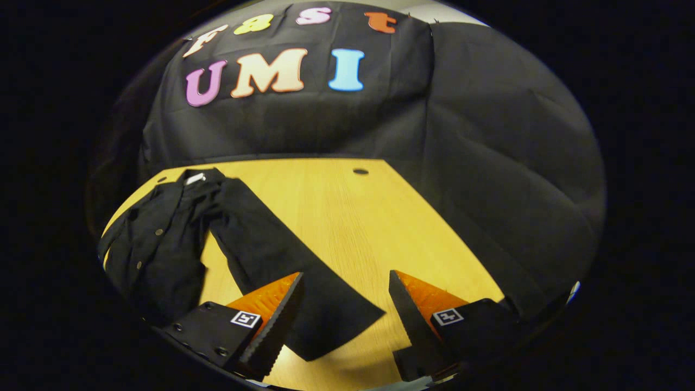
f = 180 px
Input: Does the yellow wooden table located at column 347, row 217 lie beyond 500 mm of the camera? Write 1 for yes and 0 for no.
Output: 0
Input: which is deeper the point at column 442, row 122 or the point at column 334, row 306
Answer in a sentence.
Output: It's the point at column 442, row 122.
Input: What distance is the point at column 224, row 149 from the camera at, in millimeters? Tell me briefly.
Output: 741 mm.
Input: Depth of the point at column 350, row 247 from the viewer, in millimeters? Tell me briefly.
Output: Maybe 288 mm.
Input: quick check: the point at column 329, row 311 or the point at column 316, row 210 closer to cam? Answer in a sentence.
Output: The point at column 329, row 311 is in front.
